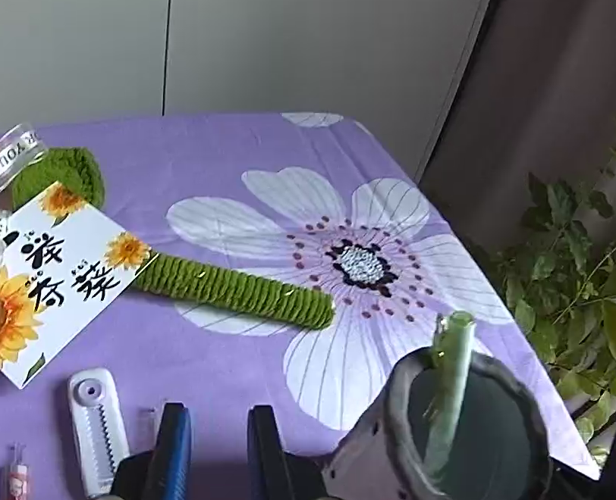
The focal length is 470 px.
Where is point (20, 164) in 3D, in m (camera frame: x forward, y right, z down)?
(0.267, -0.189, -0.063)

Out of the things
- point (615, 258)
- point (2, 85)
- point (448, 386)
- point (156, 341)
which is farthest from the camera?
point (615, 258)

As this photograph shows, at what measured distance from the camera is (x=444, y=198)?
1.007m

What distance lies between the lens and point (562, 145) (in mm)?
713

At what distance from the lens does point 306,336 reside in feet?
0.928

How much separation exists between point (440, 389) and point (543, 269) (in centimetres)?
44.1

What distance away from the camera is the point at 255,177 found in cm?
38.9

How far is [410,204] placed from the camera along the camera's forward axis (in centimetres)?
41.4

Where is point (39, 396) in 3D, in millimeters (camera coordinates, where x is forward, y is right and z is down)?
(206, -140, 76)

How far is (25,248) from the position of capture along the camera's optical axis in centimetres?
23.5

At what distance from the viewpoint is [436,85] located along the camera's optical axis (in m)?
0.830

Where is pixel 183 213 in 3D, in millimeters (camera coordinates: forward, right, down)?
(334, -90, -28)

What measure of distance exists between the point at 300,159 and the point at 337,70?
1.208ft

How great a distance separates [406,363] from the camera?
15.9 centimetres

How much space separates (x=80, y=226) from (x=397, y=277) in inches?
8.79

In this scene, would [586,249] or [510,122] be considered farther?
[510,122]

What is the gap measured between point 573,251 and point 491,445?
1.375 feet

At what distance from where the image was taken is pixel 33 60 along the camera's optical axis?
1.632ft

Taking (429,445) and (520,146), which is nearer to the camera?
(429,445)

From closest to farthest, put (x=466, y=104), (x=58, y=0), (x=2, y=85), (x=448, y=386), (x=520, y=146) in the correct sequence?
(x=448, y=386)
(x=58, y=0)
(x=2, y=85)
(x=520, y=146)
(x=466, y=104)

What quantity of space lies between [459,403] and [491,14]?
2.835ft

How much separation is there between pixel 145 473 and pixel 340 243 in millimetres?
278

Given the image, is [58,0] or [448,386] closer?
[448,386]
